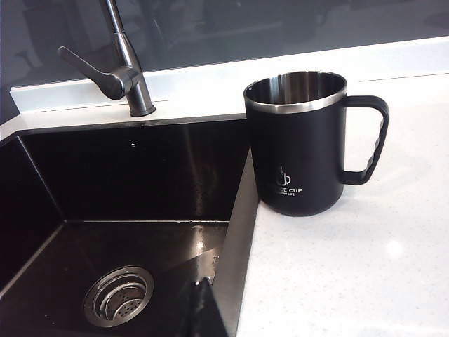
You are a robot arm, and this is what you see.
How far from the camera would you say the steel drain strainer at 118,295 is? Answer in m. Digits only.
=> 0.452
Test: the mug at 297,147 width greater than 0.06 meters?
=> Yes.
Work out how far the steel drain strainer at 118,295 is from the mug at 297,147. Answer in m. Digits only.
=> 0.348
